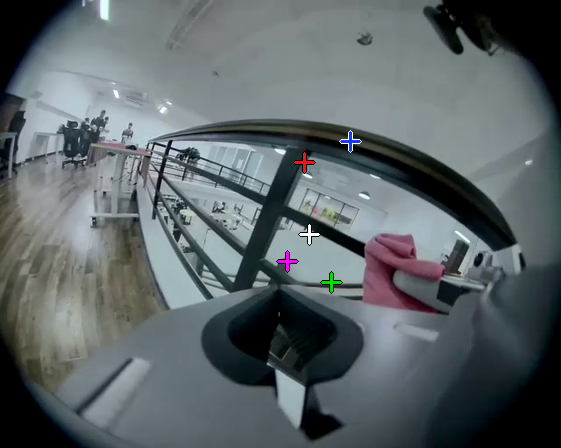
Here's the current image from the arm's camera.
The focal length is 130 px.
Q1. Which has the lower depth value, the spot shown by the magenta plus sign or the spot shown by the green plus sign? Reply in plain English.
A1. Weighing the spot shown by the magenta plus sign against the spot shown by the green plus sign for camera distance, the nearer is the spot shown by the green plus sign.

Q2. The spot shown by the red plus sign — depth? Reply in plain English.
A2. The distance between the lens and the spot shown by the red plus sign is 0.31 m.

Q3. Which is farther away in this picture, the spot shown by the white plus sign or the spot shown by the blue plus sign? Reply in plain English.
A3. Checking the spot shown by the white plus sign against the spot shown by the blue plus sign, the farther from the camera turns out to be the spot shown by the white plus sign.

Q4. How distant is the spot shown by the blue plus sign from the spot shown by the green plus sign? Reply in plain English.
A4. The vector from the spot shown by the green plus sign to the spot shown by the blue plus sign has a length of 1.64 m.

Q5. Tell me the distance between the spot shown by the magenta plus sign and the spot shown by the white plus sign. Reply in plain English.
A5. distance from the spot shown by the magenta plus sign to the spot shown by the white plus sign is roughly 0.48 m

